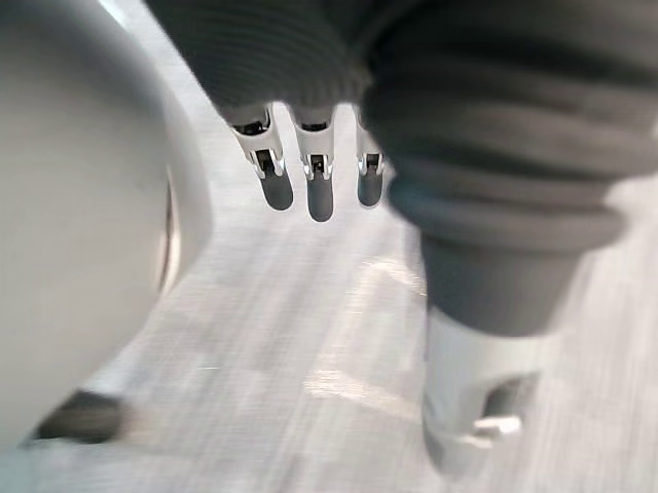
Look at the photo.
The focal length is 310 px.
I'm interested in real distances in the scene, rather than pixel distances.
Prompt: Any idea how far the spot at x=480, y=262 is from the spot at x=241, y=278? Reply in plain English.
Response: The distance separating the spot at x=480, y=262 and the spot at x=241, y=278 is roughly 19.9 inches.

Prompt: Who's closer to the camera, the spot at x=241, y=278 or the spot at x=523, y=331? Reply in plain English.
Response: When the spot at x=241, y=278 and the spot at x=523, y=331 are compared by distance to the camera, the closer is the spot at x=523, y=331.

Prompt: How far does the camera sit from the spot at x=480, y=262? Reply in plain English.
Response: From where the picture was taken, the spot at x=480, y=262 is about 3.3 inches away.

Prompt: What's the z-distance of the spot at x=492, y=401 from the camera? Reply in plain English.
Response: The distance between the lens and the spot at x=492, y=401 is 6.3 inches.

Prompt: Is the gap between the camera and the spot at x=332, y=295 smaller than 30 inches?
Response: yes

